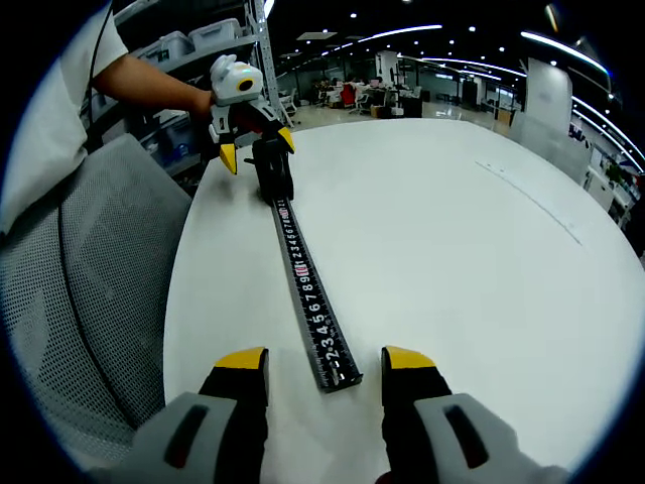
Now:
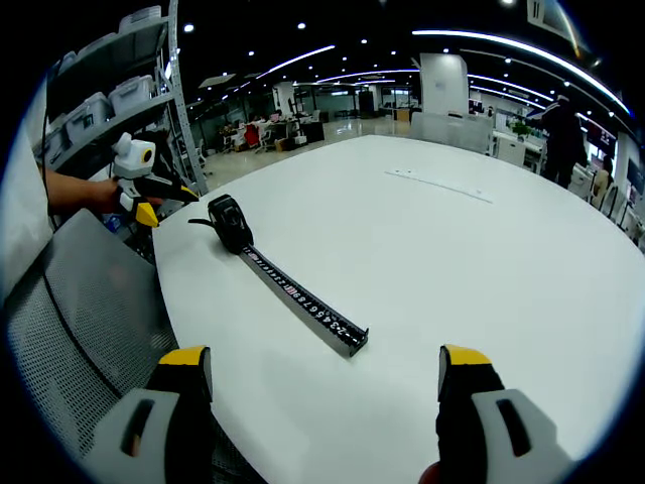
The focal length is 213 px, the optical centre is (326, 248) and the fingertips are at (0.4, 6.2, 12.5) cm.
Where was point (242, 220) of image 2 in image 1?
[284, 166]
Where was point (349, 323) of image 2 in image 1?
[346, 349]
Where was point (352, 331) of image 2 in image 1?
[345, 363]
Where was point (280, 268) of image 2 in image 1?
[304, 237]
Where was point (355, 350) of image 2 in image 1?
[334, 390]
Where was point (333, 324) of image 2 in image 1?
[326, 340]
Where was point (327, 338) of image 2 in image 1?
[312, 353]
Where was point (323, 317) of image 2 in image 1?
[320, 324]
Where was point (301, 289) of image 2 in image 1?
[314, 274]
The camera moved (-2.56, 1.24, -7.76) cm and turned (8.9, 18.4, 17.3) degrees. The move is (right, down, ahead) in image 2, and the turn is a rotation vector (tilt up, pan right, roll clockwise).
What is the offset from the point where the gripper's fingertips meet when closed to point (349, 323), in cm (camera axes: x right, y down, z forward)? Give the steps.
Match in image 1: (346, 349)
Lens distortion: small
Without the rotation = (346, 349) rotated by (-8.9, -18.4, -17.3) degrees = (314, 391)
Parallax in y = 391 - 323 = 68 px
Pixels from centre = 391 - 248 = 143 px
Depth = (focal length × move down - pixels from centre × move ahead) / parallax = (213 × 1.24 - 143 × (-7.76)) / 68 = (264.12 - (-1109.68)) / 68 = 1373.8 / 68 = 20.2 cm
Right of the camera ≈ 2.2 cm
Down from the camera ≈ 7.3 cm
Offset = (right, down, depth) - fingertips = (2.2, 7.3, 20.2) - (0.4, 6.2, 12.5) = (1.8, 1.1, 7.7) cm
If I closed now, would that point be between the fingertips? no
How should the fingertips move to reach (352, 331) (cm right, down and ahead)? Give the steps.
Match in image 1: (345, 363)
Lens distortion: noticeable, but triangulation still works here
Without the rotation = (345, 363) rotated by (-8.9, -18.4, -17.3) degrees = (318, 407)
Parallax in y = 407 - 331 = 76 px
Pixels from centre = 407 - 248 = 159 px
Depth = (focal length × move down - pixels from centre × move ahead) / parallax = (213 × 1.24 - 159 × (-7.76)) / 76 = (264.12 - (-1233.84)) / 76 = 1497.96 / 76 = 19.7 cm
Right of the camera ≈ 2.6 cm
Down from the camera ≈ 8.0 cm
Offset = (right, down, depth) - fingertips = (2.6, 8.0, 19.7) - (0.4, 6.2, 12.5) = (2.2, 1.8, 7.2) cm
If I closed now, would that point be between the fingertips? no
